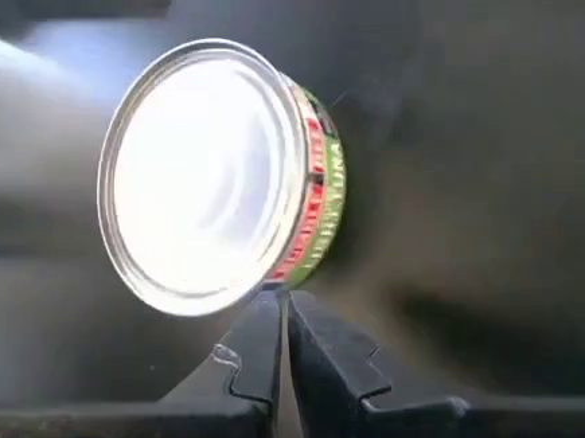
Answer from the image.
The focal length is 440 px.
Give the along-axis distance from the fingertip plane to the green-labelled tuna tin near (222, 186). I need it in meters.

0.033m

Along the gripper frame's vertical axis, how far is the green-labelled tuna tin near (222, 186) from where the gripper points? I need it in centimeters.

up by 2.6cm

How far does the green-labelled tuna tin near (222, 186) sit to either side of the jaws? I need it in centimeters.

left by 1.9cm

